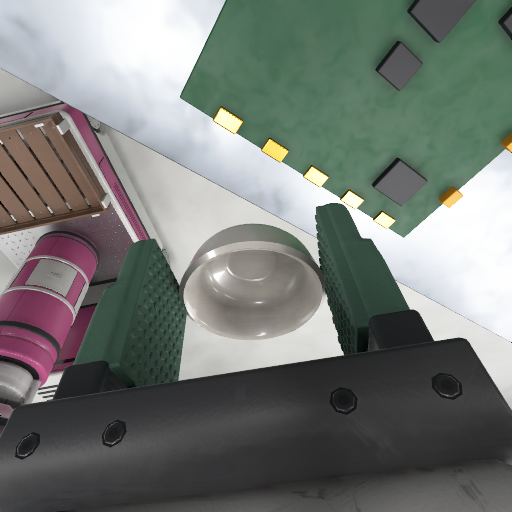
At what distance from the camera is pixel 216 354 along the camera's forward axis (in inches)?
90.91

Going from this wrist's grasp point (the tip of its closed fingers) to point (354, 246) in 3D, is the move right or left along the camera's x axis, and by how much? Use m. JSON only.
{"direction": "right", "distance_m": 0.033}

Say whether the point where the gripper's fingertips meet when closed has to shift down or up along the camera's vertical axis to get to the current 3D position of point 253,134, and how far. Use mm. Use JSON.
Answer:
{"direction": "up", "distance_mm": 169}

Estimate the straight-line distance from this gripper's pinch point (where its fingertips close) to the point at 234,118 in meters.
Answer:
0.354

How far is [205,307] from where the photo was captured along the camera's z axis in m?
0.148

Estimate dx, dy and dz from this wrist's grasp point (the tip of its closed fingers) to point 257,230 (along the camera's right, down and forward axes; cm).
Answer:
(0.5, -1.1, -0.7)

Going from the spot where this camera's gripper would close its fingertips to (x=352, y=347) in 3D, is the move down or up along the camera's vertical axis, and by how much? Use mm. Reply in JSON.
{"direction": "down", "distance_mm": 23}

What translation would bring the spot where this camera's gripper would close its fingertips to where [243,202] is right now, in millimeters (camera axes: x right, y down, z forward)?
(-53, -249, 1396)

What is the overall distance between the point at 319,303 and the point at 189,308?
0.054m

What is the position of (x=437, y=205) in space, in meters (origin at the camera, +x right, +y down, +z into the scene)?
(0.305, -0.085, 0.555)

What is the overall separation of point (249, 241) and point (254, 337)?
5.7 cm

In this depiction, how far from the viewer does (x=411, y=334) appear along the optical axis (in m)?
0.071

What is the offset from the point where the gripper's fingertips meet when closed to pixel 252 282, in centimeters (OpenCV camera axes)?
(0.3, 1.1, 2.8)

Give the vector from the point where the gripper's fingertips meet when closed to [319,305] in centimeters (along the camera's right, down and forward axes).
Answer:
(3.1, 1.9, 0.7)

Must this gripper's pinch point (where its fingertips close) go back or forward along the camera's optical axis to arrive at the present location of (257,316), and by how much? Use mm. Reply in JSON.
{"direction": "forward", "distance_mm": 27}

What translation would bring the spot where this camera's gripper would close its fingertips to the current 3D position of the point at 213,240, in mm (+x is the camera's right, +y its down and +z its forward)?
(-12, -7, -5)

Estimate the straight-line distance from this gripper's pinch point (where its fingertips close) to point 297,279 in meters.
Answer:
0.032

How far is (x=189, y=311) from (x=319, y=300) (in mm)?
54

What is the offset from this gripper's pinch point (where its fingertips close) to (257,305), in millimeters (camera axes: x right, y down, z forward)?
(5, 23, 30)

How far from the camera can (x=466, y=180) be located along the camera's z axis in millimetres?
527
